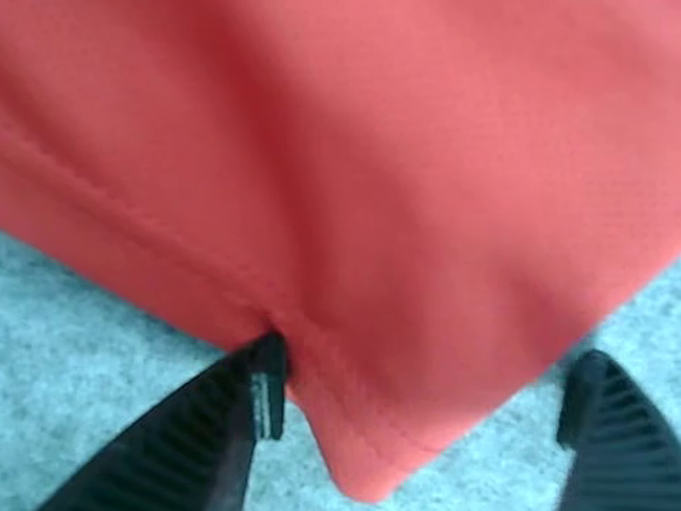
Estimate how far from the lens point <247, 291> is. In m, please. 0.116 metres
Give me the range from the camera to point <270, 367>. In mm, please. 109 millimetres
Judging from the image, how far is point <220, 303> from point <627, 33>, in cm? 7.8 centimetres
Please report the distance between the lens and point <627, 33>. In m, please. 0.094 metres
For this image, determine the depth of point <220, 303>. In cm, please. 11.6 centimetres
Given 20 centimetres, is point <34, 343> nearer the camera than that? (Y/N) Y
